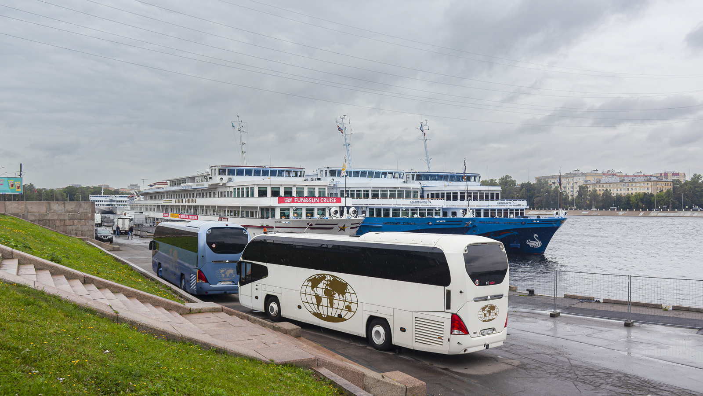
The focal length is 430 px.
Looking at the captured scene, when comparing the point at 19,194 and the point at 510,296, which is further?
the point at 19,194

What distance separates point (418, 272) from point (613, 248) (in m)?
60.4

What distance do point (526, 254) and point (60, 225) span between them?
4550cm

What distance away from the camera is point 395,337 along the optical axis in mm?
10750

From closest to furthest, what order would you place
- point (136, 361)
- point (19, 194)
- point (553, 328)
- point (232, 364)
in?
point (136, 361)
point (232, 364)
point (553, 328)
point (19, 194)

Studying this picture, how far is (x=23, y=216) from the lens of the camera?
100ft

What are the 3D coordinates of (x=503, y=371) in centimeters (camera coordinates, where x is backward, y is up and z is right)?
(-965, -387, 341)

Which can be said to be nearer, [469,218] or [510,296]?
[510,296]

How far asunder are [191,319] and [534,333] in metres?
10.1

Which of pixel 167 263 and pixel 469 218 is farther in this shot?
pixel 469 218

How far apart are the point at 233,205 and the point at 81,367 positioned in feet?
119

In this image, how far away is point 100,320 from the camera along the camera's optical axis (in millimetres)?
8188

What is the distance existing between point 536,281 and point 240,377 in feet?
102

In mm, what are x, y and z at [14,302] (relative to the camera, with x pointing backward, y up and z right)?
(-7398, -1786, -5795)

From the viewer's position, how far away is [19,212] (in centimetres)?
3038

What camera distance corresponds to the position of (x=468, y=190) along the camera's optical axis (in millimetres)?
52969

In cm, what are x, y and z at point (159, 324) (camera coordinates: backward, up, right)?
(-884, -260, -394)

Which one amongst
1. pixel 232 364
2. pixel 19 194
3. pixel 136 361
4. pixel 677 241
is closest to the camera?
pixel 136 361

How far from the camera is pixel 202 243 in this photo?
17.2 metres

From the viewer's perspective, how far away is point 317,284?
12789 millimetres

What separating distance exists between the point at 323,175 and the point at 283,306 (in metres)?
43.0

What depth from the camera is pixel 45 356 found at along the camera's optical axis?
18.4 ft

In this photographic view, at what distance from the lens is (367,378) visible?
7621 mm
